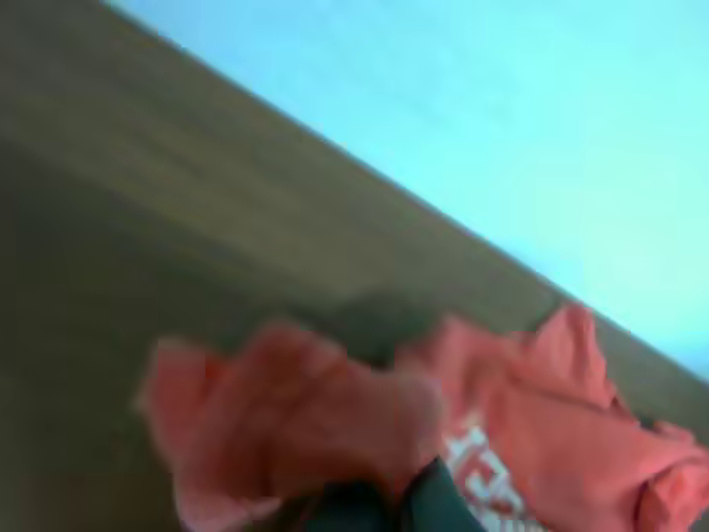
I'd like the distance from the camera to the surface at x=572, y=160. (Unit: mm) 431mm
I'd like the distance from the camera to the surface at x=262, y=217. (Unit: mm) 347mm
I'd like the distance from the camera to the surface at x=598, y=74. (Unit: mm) 364mm
